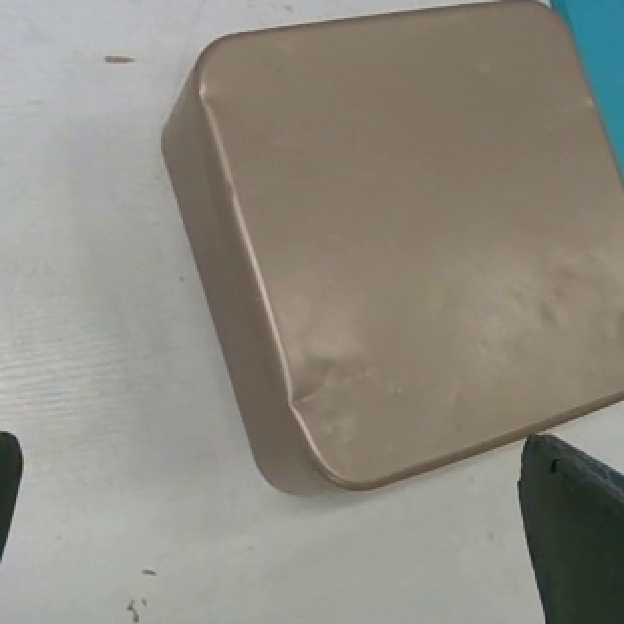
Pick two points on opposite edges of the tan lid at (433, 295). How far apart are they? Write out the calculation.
Actual size ≈ 18.1 cm
Edge pixels: (348, 19), (482, 450)
Size in pixels = √((482 - 348)² + (450 - 19)²) = 451 px
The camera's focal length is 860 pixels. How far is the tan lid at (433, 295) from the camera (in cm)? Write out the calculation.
Depth = focal length · actual size / size in pixels = 860 · 18.1 / 451 = 34.5 cm
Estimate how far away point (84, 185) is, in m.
0.369
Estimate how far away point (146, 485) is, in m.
0.354
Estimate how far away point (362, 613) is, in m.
0.376
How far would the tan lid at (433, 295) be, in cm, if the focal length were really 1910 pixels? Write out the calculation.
Depth = focal length · actual size / size in pixels = 1910 · 18.1 / 451 = 76.7 cm
